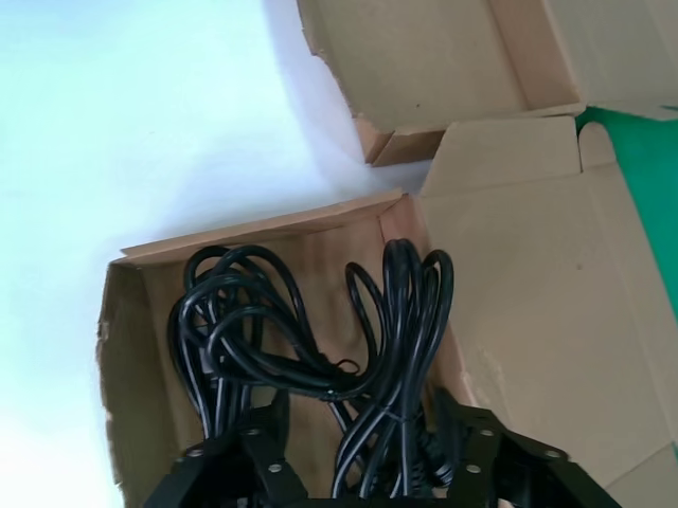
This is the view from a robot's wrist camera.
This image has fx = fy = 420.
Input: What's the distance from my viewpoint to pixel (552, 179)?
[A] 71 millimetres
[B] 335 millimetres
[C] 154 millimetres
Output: [B]
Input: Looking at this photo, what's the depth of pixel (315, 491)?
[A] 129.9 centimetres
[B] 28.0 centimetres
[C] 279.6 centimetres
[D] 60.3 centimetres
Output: [B]
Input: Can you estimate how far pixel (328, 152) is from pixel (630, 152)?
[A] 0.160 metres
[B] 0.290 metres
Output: [B]
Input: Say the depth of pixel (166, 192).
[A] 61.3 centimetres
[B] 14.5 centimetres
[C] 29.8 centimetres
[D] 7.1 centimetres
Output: [C]
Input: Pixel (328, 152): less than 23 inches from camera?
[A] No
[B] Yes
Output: [B]
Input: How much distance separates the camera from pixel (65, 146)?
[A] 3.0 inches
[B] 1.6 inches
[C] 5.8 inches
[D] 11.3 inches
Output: [D]
